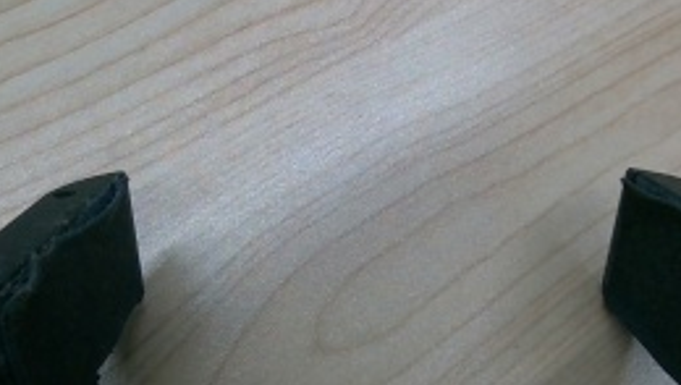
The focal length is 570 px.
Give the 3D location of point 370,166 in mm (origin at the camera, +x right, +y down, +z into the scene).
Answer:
(6, -5, 110)

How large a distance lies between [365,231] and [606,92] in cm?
6.0

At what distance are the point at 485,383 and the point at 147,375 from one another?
2.19 inches

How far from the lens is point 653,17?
129 millimetres

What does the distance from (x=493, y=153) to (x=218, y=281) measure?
0.190 ft

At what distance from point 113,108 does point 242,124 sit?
0.086 feet

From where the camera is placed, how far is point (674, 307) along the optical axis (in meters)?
0.075

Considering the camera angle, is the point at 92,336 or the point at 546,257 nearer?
the point at 92,336

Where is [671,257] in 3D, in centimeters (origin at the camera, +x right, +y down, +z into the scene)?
(4.4, 0.9, 7.5)

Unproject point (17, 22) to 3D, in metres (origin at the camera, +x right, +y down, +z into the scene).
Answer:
(-0.070, -0.037, 0.124)

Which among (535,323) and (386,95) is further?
(386,95)

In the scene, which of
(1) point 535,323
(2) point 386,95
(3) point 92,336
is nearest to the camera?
(3) point 92,336

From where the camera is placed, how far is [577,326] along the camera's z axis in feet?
0.318

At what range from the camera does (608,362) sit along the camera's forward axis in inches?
3.71

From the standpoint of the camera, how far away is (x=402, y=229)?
0.104 m

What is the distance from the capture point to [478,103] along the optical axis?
0.384ft

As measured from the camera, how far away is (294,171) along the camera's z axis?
4.30 inches

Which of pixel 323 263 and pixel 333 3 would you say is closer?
pixel 323 263

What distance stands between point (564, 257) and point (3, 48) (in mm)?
121

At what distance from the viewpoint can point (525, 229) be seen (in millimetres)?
105

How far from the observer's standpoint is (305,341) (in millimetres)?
95

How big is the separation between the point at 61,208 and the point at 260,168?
4.0cm

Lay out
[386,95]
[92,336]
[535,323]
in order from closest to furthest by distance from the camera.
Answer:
[92,336]
[535,323]
[386,95]
